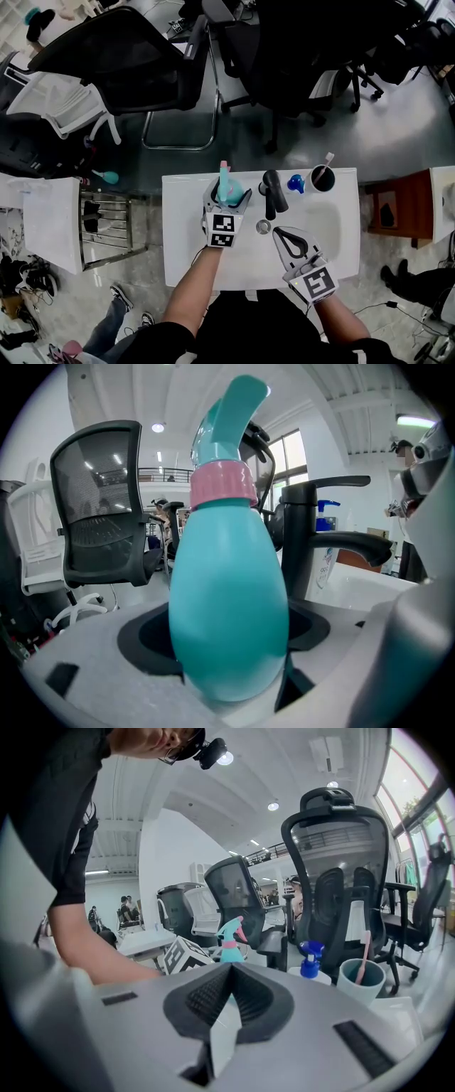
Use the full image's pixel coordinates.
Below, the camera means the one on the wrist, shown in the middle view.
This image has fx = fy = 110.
How far does the pink collar @ (220, 481) lie from the point of view of this shot (millimeters)?
68
Roughly how far is the pink collar @ (220, 481) from pixel (278, 472) in the actual scene (millimeters)?
4966
Is pixel (143, 568) nearer to the point the photo was taken from than pixel (261, 455)? Write 1 for yes and 0 for no.
1
Between pixel (139, 466) and pixel (232, 529), what's closest to the camera?
pixel (232, 529)
At what distance from the camera does pixel (294, 467) appear (millimeters)?
2960
Of the two, pixel (212, 581) and pixel (278, 472), which is closest to the camera?
pixel (212, 581)
Distance between pixel (294, 467) and pixel (143, 568) please
I need it in millimeters.
4694
Tell me the distance between pixel (212, 581) and pixel (232, 529). I need it in millimeters.
32
